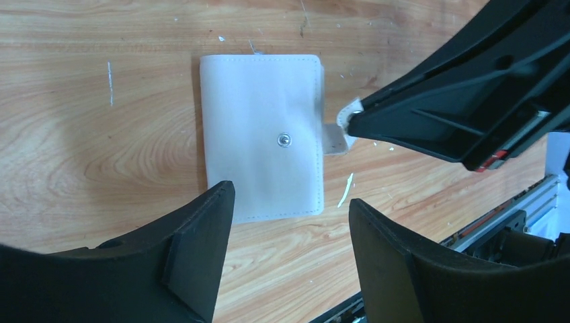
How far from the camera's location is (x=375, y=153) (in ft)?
0.92

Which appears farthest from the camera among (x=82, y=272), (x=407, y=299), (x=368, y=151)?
(x=368, y=151)

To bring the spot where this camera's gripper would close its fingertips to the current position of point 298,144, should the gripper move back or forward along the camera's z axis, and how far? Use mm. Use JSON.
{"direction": "forward", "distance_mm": 40}

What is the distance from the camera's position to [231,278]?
209 mm

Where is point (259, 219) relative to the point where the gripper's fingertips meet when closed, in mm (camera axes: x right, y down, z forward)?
(-20, 18, 44)

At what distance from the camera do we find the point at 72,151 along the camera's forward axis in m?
0.15

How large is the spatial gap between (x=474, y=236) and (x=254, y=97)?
1.354ft

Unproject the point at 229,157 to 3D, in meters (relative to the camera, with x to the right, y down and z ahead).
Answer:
(-0.038, -0.005, 0.183)

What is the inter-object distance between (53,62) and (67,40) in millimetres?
13

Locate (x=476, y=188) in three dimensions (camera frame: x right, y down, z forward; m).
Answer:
(0.268, 0.034, 0.415)

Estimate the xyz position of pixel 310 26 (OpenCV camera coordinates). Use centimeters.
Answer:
(1.6, -10.6, 22.2)

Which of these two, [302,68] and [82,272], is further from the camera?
[302,68]

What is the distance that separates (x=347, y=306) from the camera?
284mm

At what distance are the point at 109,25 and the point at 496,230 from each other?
554mm

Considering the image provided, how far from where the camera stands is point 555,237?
660mm

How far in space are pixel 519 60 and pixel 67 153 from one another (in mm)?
229

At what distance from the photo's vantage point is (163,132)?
6.77 inches

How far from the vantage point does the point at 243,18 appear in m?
0.19

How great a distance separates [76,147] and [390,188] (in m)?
0.27

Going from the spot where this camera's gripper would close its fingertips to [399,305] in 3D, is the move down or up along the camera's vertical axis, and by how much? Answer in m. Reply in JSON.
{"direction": "down", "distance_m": 0.020}

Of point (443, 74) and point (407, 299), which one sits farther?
point (443, 74)

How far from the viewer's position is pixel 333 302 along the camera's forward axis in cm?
27.3

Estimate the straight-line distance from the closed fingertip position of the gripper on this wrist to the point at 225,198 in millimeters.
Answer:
33

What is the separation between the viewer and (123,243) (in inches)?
3.13

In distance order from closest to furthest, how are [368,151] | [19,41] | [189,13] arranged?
[19,41]
[189,13]
[368,151]

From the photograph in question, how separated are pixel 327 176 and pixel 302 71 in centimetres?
9.9

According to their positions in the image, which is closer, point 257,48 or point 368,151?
point 257,48
